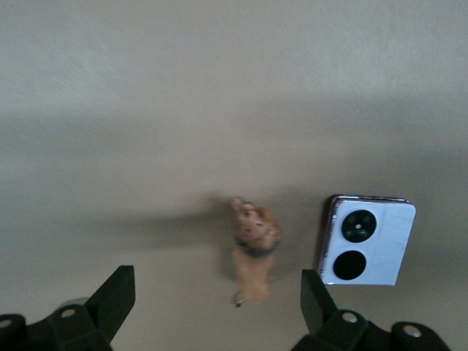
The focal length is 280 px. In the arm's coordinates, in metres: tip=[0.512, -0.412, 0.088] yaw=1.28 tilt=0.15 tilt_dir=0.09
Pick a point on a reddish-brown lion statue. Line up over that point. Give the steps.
Reddish-brown lion statue: at (254, 251)
Going straight down, the gripper lands at: (218, 224)
Gap right in the picture ≈ 0.025 m
Gap up in the picture ≈ 0.005 m, after correcting for the viewing angle (in raw pixels, the point is below the landing spot)
Picture right, in the arm's axes = (cos(yaw), sin(yaw)) = (cos(1.28), sin(1.28)) = (0.287, 0.958)
Picture up, in the arm's axes = (-sin(yaw), cos(yaw)) = (-0.958, 0.287)
Move = gap right · picture right + gap up · picture up = 0.025 · (0.287, 0.958) + 0.005 · (-0.958, 0.287) = (0.002, 0.025) m
New position = tip + move = (0.512, -0.412) + (0.002, 0.025) = (0.514, -0.387) m
Distance to move = √(0.002² + 0.025²) = 0.025 m
Already lined up (within 0.02 m)? 0.025 ≥ 0.02, so no
